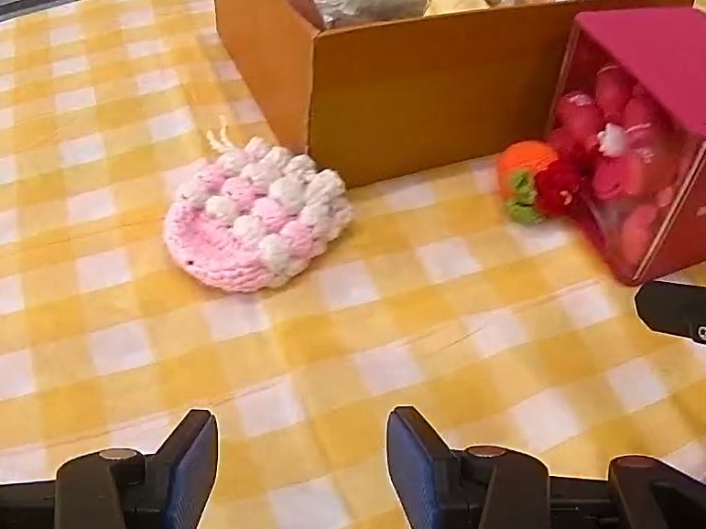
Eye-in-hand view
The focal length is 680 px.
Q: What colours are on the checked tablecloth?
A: Yellow and white
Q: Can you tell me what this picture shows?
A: A robot gripper is over a checked tablecloth that holds a pink and white crocheted item, an open brown box, and a red box with a clear front beside a small orange and red knitted item.
Q: Compute the depth of the orange box at [421, 100] in camera coordinates. Answer in millimeters. Leave out the unit.
A: 374
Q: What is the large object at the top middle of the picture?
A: An open brown box
